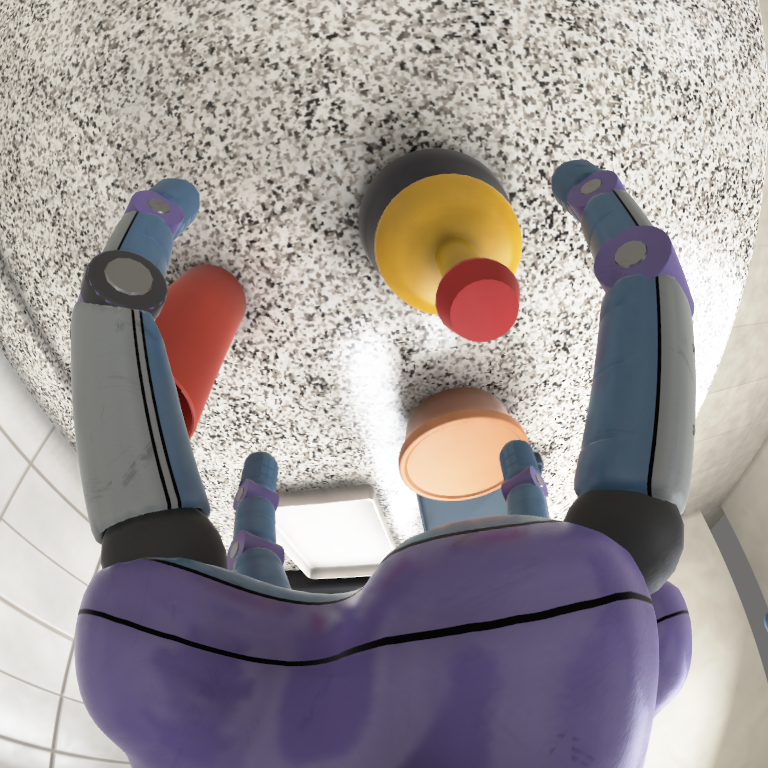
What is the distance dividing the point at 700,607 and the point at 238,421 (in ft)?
11.827

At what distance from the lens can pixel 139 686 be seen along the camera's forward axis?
27mm

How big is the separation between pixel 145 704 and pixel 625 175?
32.3 cm

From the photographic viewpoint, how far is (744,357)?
1418 millimetres

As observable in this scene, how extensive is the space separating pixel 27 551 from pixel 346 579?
45.4cm

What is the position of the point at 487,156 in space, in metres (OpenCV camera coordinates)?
(0.065, -0.143, 0.200)

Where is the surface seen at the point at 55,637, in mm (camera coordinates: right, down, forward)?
(-363, 280, 231)

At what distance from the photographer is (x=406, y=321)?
277mm

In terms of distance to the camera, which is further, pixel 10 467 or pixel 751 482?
pixel 751 482

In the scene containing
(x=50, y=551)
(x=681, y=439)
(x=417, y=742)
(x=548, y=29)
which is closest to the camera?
(x=417, y=742)

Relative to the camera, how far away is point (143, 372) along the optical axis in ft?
0.199

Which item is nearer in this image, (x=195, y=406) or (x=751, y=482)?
(x=195, y=406)

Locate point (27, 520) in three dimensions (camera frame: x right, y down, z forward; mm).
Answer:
(-382, 146, 254)

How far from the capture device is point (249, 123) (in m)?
0.182

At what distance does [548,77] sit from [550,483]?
418mm

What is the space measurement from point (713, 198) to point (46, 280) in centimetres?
57.7

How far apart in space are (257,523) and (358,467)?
221 millimetres

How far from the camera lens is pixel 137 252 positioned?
0.077m

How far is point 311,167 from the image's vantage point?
20.4 cm

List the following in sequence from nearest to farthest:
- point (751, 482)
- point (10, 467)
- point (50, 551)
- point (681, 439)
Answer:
point (681, 439), point (10, 467), point (50, 551), point (751, 482)

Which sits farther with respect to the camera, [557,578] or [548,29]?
[548,29]

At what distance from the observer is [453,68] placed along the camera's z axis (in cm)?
16.4

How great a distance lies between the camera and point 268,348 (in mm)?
289
